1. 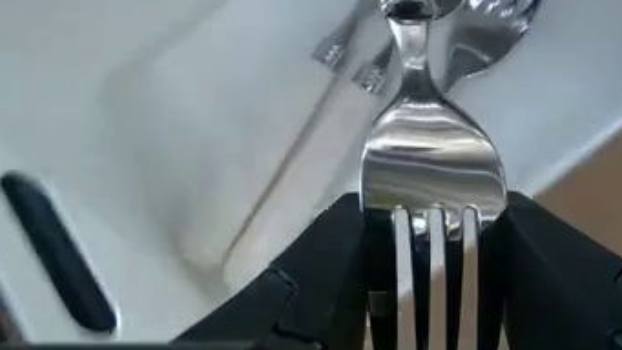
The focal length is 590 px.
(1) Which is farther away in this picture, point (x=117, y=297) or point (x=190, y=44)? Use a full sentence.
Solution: Of the pair point (x=117, y=297) and point (x=190, y=44), the one farther out is point (x=190, y=44).
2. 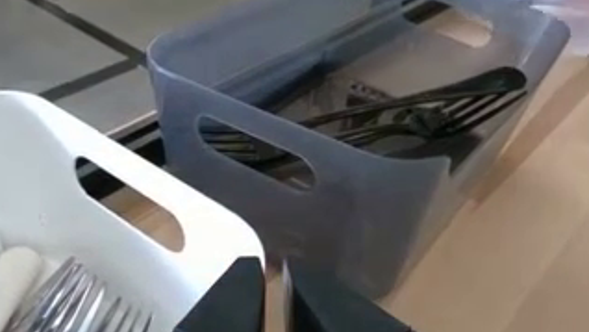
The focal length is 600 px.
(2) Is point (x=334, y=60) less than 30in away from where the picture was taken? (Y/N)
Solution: Y
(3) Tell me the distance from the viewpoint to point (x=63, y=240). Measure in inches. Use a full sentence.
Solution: Relative to the camera, point (x=63, y=240) sits at a depth of 9.4in.
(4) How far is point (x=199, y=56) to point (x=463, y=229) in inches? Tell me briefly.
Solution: Measured in 3D, the distance from point (x=199, y=56) to point (x=463, y=229) is 6.4in.
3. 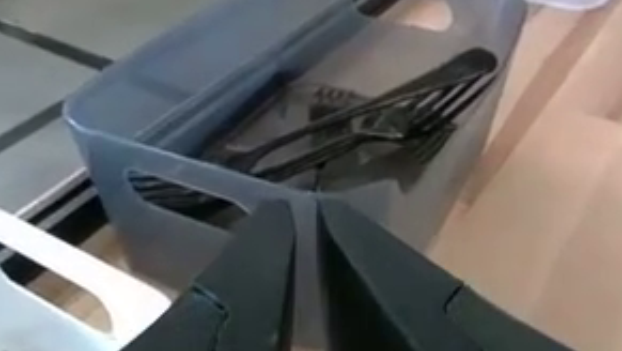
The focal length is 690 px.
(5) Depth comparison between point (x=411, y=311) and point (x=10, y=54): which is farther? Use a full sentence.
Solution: Of point (x=411, y=311) and point (x=10, y=54), the more distant from the viewpoint is point (x=10, y=54).
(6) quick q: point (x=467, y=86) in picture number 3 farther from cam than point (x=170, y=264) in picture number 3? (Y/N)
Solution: Y
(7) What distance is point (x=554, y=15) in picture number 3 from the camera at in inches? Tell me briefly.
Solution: Point (x=554, y=15) in picture number 3 is at a depth of 20.3in.
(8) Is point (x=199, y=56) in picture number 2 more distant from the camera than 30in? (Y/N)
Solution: N
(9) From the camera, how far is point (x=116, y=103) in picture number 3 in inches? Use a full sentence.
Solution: Seen from the camera, point (x=116, y=103) in picture number 3 lies at a depth of 12.0in.
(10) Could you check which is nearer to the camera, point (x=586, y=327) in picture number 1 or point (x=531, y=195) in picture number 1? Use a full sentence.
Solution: Of point (x=586, y=327) in picture number 1 and point (x=531, y=195) in picture number 1, the shallower in depth is point (x=586, y=327) in picture number 1.
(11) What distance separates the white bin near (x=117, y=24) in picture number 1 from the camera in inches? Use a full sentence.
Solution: By my estimate, the white bin near (x=117, y=24) in picture number 1 is 7.7in from the camera.
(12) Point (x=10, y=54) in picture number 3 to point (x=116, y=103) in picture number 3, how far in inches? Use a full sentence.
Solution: The straight-line distance between point (x=10, y=54) in picture number 3 and point (x=116, y=103) in picture number 3 is 91.4in.
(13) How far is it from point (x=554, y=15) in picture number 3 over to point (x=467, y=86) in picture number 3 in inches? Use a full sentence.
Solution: The distance separating point (x=554, y=15) in picture number 3 and point (x=467, y=86) in picture number 3 is roughly 8.2in.
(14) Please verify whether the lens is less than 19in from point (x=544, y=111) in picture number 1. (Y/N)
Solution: Y
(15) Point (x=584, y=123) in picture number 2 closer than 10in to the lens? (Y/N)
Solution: N
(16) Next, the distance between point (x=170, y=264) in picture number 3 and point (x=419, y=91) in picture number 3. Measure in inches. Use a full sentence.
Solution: The direct distance between point (x=170, y=264) in picture number 3 and point (x=419, y=91) in picture number 3 works out to 5.9in.
